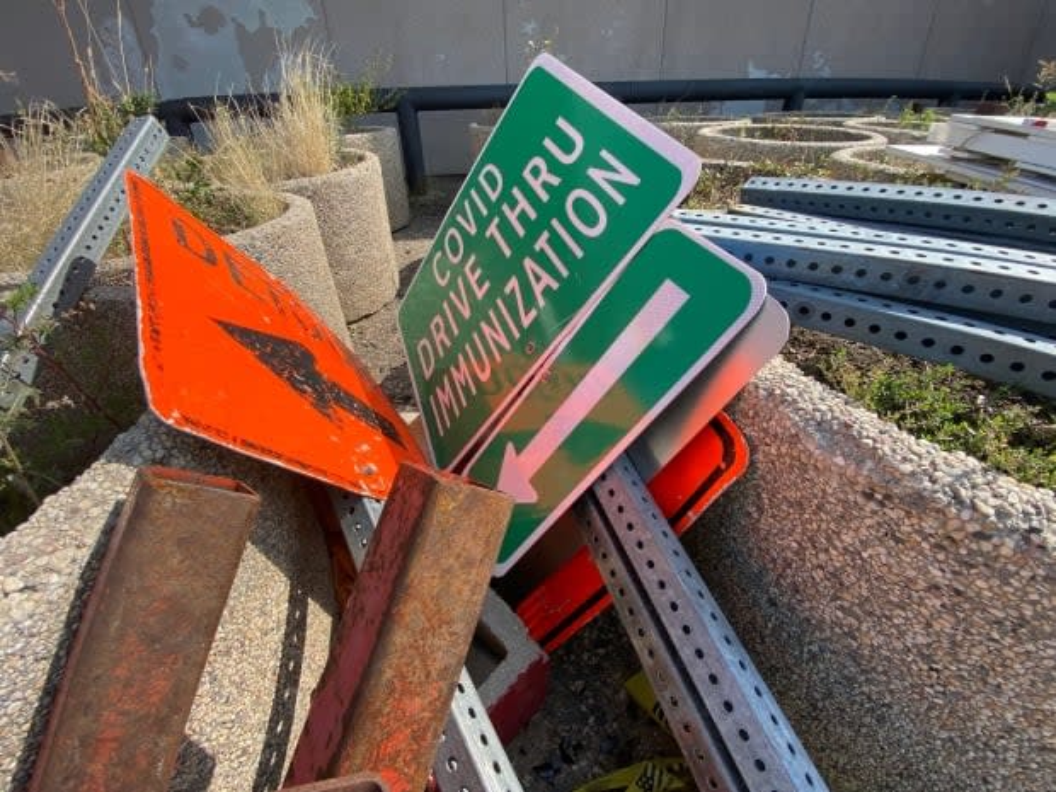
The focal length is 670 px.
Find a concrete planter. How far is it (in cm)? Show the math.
Position in the image: (780, 142)
Endpoints: (695, 145), (884, 140)
Apparent size = sqrt((884 - 695)**2 + (145 - 140)**2) = 189 px
True size ~ 74.6 cm
Distance = focal length * true size / apparent size = 670 * 74.6 / 189 = 264.5 cm
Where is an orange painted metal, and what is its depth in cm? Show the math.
Position in the image: (252, 356)
Endpoints: (126, 183), (385, 489)
Apparent size = sqrt((385 - 126)**2 + (489 - 183)**2) = 401 px
True size ~ 60.9 cm
Distance = focal length * true size / apparent size = 670 * 60.9 / 401 = 101.8 cm
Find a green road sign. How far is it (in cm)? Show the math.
Position in the image: (532, 247)
Endpoints: (426, 431), (617, 104)
Apparent size = sqrt((617 - 426)**2 + (431 - 104)**2) = 379 px
True size ~ 66.8 cm
Distance = focal length * true size / apparent size = 670 * 66.8 / 379 = 118.1 cm
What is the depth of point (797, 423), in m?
0.988
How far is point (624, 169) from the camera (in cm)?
102.7
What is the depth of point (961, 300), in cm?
110.9
